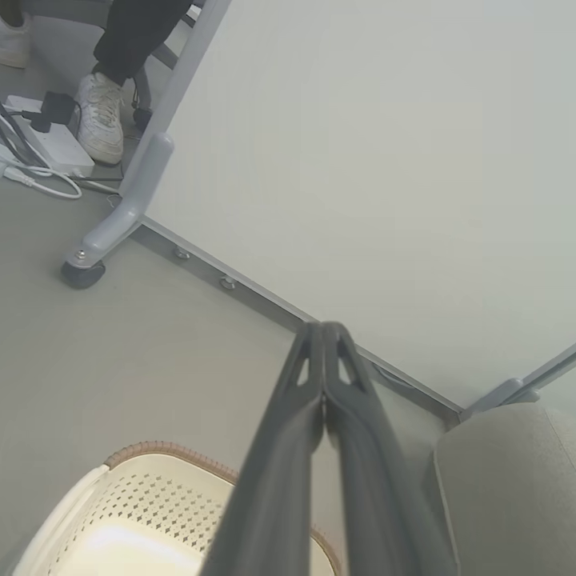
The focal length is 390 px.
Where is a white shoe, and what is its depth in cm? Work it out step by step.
Position in the image: (99, 97)
Endpoints: (100, 73), (100, 162)
Span in pixels = 162 - 73 = 89 px
True span ≈ 20.3 cm
Depth = focal length × true span / span in pixels = 390 × 20.3 / 89 = 89.0 cm
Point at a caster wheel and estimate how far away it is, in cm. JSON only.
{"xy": [82, 278], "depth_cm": 59.9}
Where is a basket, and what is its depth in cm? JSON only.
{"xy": [131, 525], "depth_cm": 41.9}
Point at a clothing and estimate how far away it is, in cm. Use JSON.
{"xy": [138, 22], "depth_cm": 81.2}
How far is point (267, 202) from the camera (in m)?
0.699
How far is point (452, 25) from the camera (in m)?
0.537
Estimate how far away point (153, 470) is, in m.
0.388
